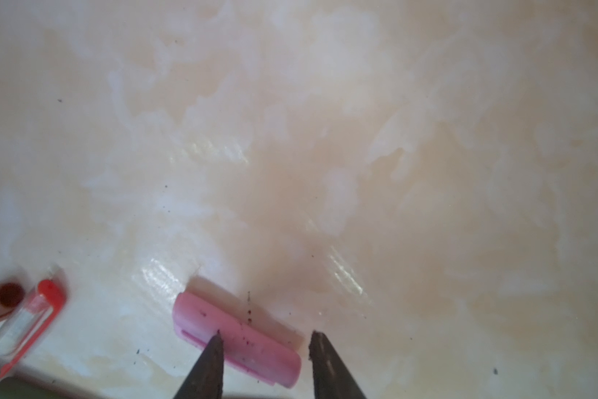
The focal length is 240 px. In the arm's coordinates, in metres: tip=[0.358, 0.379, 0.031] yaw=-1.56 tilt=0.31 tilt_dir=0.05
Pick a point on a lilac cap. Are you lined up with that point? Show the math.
Lilac cap: pixel (236, 340)
Going straight down, the gripper lands at: (264, 322)
Error right in the picture ≈ -0.012 m
Error up in the picture ≈ -0.004 m
Picture right, in the arm's axes = (cos(yaw), sin(yaw)) = (cos(-1.56), sin(-1.56)) = (0.011, -1.000)
Picture up, in the arm's axes = (-sin(yaw), cos(yaw)) = (1.000, 0.011)
Move = error right × picture right + error up × picture up = -0.012 × (0.011, -1.000) + (-0.004) × (1.000, 0.011) = (-0.004, 0.012) m
Goal = tip + move = (0.358, 0.379) + (-0.004, 0.012) = (0.354, 0.391) m
Length of the move = √((-0.004)² + 0.012²) = 0.013 m
Lined up (within 0.02 m)? 0.013 < 0.02, so yes
